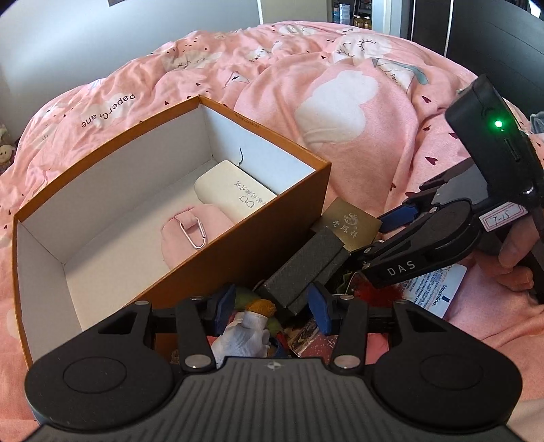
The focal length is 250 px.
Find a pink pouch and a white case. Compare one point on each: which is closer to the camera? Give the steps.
Pink pouch: pixel (190, 235), depth ≈ 25.6 cm
White case: pixel (235, 196), depth ≈ 29.7 cm
Comparison: 25.6 < 29.7
Closer to the camera: pink pouch
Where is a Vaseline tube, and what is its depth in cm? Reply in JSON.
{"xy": [435, 292], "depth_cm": 17.2}
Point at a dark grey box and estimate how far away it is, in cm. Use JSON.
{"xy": [303, 272], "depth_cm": 18.7}
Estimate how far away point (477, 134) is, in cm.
8.4
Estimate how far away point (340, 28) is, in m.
0.817
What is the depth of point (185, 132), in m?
0.316
